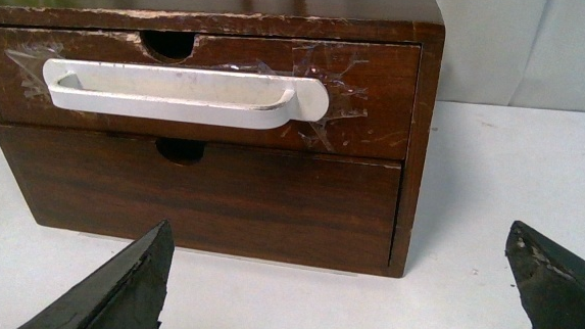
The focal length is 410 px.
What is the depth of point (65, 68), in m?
0.287
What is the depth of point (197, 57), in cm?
26.7
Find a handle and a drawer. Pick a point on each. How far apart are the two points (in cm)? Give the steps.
Handle: at (296, 102), depth ≈ 26.0 cm
Drawer: at (370, 78), depth ≈ 24.8 cm
Difference across the image ≈ 4.7 cm
Depth difference = 26.0 - 24.8 = 1.2 cm
Total distance = √(difference across the image² + depth difference²) = √(4.7² + 1.2²) = 4.9 cm
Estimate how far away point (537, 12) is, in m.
0.506
